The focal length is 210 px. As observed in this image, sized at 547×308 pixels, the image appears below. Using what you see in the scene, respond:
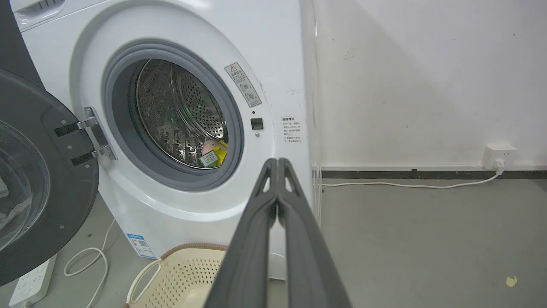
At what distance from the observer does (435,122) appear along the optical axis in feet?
2.570

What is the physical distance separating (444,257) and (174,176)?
2.616 ft

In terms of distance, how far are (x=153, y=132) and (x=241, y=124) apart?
0.318m

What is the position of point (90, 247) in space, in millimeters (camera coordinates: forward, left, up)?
(803, 722, -387)

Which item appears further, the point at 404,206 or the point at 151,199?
the point at 404,206

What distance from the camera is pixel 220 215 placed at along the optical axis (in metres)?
0.515

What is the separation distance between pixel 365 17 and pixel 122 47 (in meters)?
0.710

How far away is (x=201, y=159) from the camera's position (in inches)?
23.67

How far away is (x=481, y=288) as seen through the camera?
499 mm

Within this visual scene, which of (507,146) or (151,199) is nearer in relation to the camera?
(151,199)

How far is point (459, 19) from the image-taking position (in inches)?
24.74

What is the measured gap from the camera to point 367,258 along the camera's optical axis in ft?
2.054

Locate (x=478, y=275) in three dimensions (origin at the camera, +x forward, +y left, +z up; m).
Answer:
(0.527, -0.553, -0.335)

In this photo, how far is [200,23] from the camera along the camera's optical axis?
1.095ft

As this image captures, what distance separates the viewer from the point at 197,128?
684mm

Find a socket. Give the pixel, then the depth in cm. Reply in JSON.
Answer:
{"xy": [498, 154], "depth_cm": 76.2}

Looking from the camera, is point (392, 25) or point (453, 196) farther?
point (453, 196)

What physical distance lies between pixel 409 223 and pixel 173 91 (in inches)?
34.19
